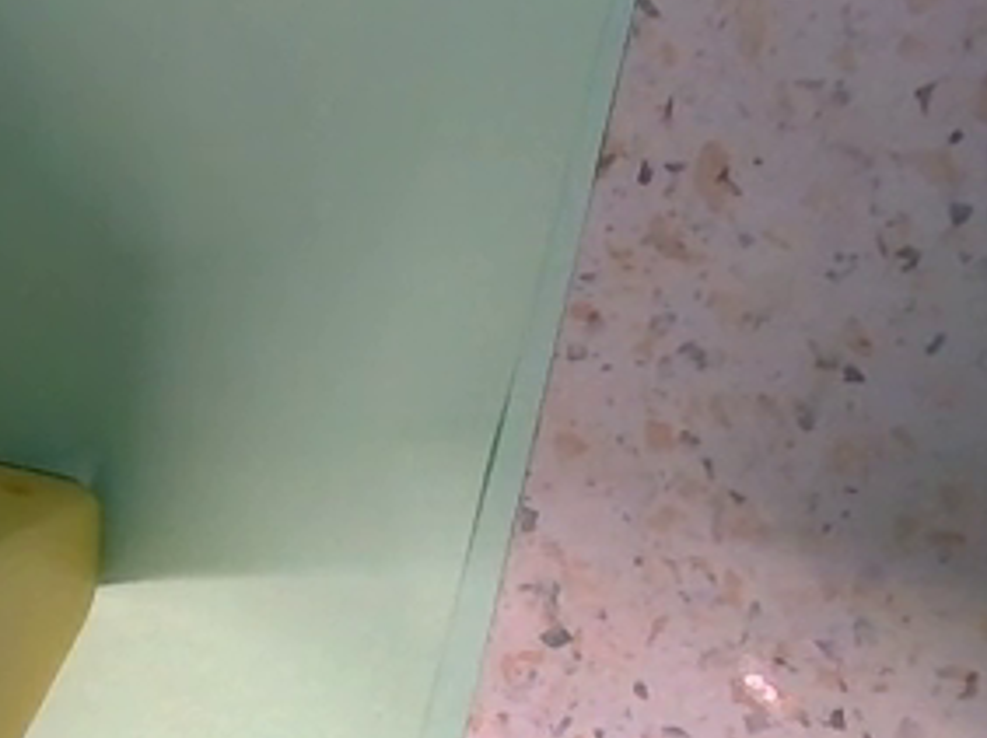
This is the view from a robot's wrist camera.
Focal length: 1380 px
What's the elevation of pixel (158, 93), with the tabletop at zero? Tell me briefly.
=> It's 0.0 centimetres up.
